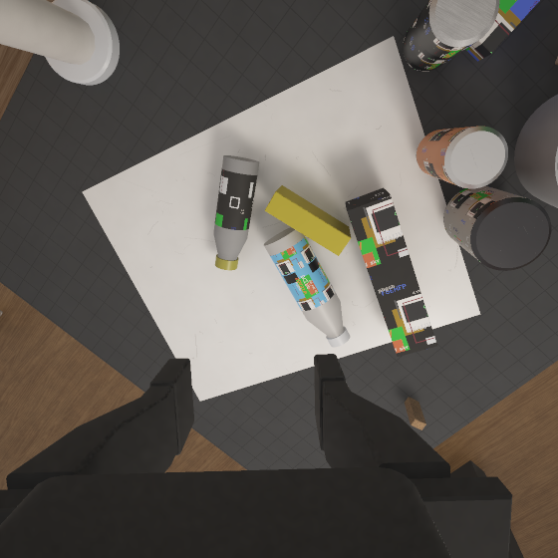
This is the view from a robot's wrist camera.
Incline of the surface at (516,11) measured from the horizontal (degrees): 0
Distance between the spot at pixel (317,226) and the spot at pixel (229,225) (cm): 11.0
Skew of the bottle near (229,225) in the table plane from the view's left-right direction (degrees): 80
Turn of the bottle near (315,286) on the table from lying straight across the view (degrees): 61
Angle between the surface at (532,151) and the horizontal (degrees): 87
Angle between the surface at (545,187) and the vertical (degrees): 2
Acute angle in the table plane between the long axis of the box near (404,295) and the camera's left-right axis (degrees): 68
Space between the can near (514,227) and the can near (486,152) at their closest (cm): 2.6
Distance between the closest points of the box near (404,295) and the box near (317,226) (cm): 0.5
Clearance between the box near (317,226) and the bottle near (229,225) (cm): 2.1
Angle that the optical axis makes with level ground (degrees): 69
